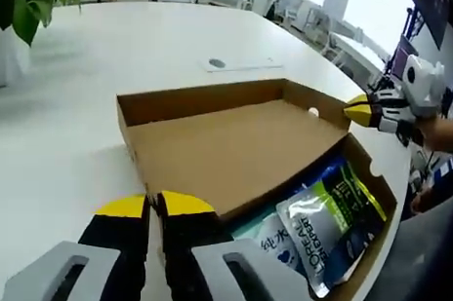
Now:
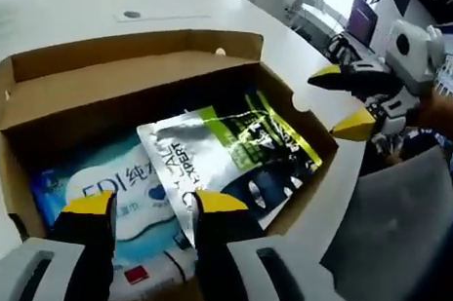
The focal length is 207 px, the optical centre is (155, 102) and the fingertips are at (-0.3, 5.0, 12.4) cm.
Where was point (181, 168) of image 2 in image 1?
[308, 237]
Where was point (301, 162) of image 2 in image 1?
[374, 219]
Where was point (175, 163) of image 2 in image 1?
[304, 233]
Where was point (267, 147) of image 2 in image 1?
[355, 210]
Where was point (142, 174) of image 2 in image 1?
[273, 244]
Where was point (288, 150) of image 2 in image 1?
[367, 211]
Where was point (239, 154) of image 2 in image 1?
[340, 220]
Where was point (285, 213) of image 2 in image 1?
[362, 260]
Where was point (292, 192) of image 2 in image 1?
[368, 244]
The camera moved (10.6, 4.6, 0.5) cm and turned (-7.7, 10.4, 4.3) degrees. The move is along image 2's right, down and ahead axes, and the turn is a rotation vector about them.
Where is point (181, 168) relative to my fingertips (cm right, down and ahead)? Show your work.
Same point in image 1: (308, 237)
Lens distortion: too large to triangulate
Depth by eye: about 15.4 cm
Right of the camera: about 2.0 cm
Down from the camera: about 5.2 cm
Offset = (right, down, depth) - fingertips = (2.0, 5.2, 15.4) - (-0.3, 5.0, 12.4) = (2.3, 0.2, 3.0) cm
Between the fingers? no
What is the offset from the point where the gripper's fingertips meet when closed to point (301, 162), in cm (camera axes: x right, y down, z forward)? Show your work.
Same point in image 1: (374, 219)
Lens distortion: too large to triangulate
Depth by eye: about 16.3 cm
Right of the camera: about 14.5 cm
Down from the camera: about 6.0 cm
Offset = (right, down, depth) - fingertips = (14.5, 6.0, 16.3) - (-0.3, 5.0, 12.4) = (14.8, 1.0, 3.9) cm
Between the fingers? no
